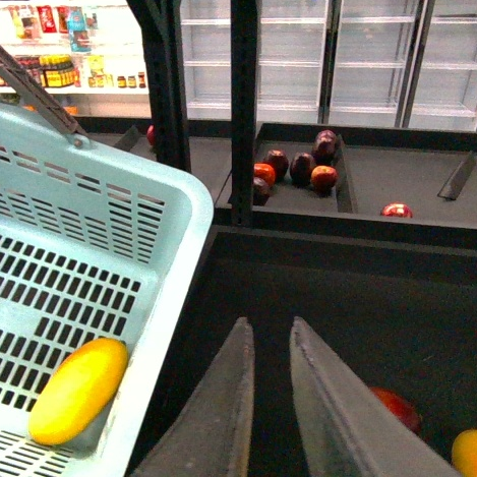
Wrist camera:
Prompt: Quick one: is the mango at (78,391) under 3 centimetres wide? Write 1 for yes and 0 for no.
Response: 0

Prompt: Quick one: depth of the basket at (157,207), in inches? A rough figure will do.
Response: 15 inches

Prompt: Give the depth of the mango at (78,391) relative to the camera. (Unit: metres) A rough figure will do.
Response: 0.38 metres

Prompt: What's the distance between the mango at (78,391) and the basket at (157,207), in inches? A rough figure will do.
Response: 7 inches

